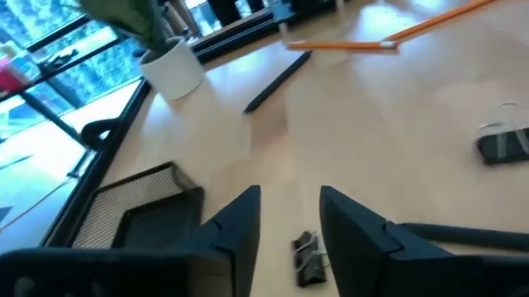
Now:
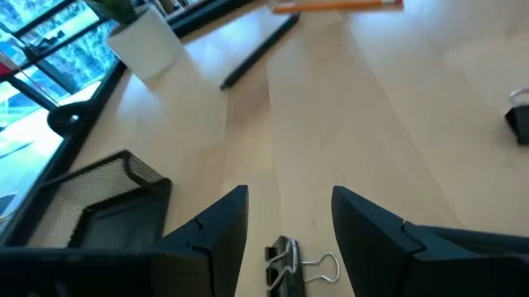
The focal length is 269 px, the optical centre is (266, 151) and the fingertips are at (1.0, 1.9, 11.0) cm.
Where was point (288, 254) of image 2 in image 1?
[311, 244]
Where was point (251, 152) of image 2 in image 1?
[274, 166]
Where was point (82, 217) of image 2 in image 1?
[122, 220]
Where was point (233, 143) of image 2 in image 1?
[258, 159]
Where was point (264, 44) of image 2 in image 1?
[282, 76]
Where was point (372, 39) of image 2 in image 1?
[374, 76]
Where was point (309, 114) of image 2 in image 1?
[323, 136]
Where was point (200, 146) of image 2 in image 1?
[228, 161]
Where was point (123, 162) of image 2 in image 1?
[170, 172]
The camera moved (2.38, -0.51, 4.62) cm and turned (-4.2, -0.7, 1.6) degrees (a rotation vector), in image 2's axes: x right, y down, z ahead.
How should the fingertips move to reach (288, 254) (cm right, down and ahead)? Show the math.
Same point in image 1: (311, 244)
Lens distortion: small
With the camera's turn undone = (311, 244) rotated by (4.2, 0.7, -1.6) degrees = (316, 221)
Parallax in y = 221 - 254 = -33 px
Pixels from centre = 221 - 151 = 70 px
Depth = (focal length * move down - pixels from centre * move ahead) / parallax = (269 * (-0.51) - 70 * 4.62) / (-33) = (-137.19 - 323.4) / (-33) = -460.59 / (-33) = 14.0 cm
Right of the camera = (x - centre x) * depth / focal length = (288 - 266) * 14.0 / 269 = 1.1 cm
Down from the camera = (y - centre y) * depth / focal length = (254 - 151) * 14.0 / 269 = 5.4 cm
From the fingertips = (right, down, depth) - fingertips = (1.1, 5.4, 14.0) - (1.0, 1.9, 11.0) = (0.1, 3.5, 3.0) cm
Is that point where the fingertips would close? no
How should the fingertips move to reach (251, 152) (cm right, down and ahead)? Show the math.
Same point in image 1: (274, 166)
Lens distortion: small
With the camera's turn undone = (274, 166) rotated by (4.2, 0.7, -1.6) degrees = (277, 146)
Parallax in x = 277 - 251 = 26 px
Pixels from centre = 277 - 266 = 11 px
Depth = (focal length * move right - pixels from centre * move ahead) / parallax = (269 * 2.38 - 11 * 4.62) / 26 = (640.22 - 50.82) / 26 = 589.4 / 26 = 22.7 cm
Right of the camera = (x - centre x) * depth / focal length = (251 - 266) * 22.7 / 269 = -1.3 cm
Down from the camera = (y - centre y) * depth / focal length = (152 - 151) * 22.7 / 269 = 0.1 cm
From the fingertips = (right, down, depth) - fingertips = (-1.3, 0.1, 22.7) - (1.0, 1.9, 11.0) = (-2.3, -1.8, 11.7) cm
Is that point where the fingertips would close? no
